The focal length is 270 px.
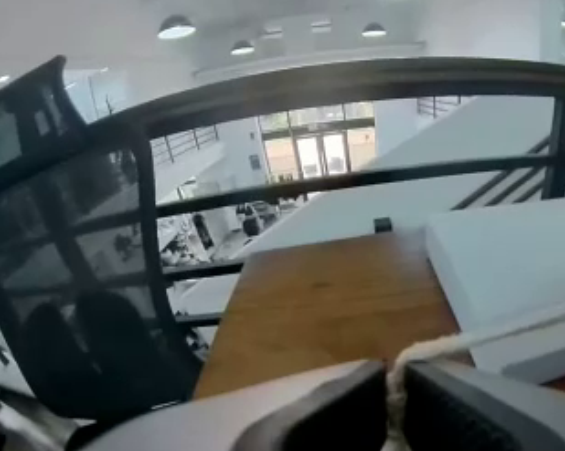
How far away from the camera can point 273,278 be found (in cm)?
41.5

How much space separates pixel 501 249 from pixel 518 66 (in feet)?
1.454

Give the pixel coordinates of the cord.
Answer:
(536, 320)

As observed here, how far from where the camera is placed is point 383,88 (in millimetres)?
455

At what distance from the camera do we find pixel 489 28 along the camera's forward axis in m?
2.554

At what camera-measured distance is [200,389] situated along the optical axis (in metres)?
0.279

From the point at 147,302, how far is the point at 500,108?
2337mm

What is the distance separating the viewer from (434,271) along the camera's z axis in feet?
1.049

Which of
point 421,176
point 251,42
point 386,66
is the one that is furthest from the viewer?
point 251,42

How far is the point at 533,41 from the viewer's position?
188.8 centimetres

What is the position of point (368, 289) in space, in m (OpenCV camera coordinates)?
(0.105, 0.082, 0.332)

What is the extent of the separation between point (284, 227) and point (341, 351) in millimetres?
2073

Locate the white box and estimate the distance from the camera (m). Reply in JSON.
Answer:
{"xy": [554, 263], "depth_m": 0.181}

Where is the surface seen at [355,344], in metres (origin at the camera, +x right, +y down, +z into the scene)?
(0.069, 0.124, 0.266)

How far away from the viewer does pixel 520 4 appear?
185.2 cm

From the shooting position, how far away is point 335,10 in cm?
463.8

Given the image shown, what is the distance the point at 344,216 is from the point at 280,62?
16.524ft

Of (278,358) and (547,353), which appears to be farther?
(278,358)

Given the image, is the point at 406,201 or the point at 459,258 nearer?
the point at 459,258
